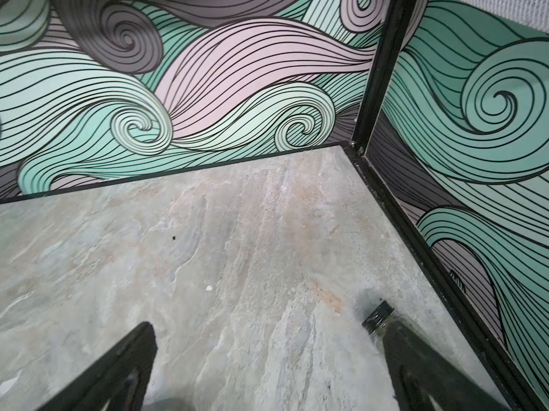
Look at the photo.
Are the camera and point x=167, y=218 more than 300 mm apart? Write 1 for yes and 0 for no.
Answer:
1
farther from camera: the black-capped bottle at pixel x=376, y=317 or point x=10, y=250? Answer in a sentence.
Answer:
Point x=10, y=250 is more distant.
Point x=250, y=110: more than 900 mm from the lens or not? Write 1 for yes and 0 for no.
Answer:
0
How far off is point x=229, y=41 from whoever took this picture? Tell me briefly.
Answer:
Looks like 383 mm.
Which is more close to camera, point x=193, y=380 or point x=264, y=179? Answer in a sentence.
Answer:
Point x=193, y=380 is the nearer one.
Now find how far the black-capped bottle at pixel x=376, y=317 is from point x=264, y=179. Tell me briefly.
Answer:
Straight line: 298 mm.
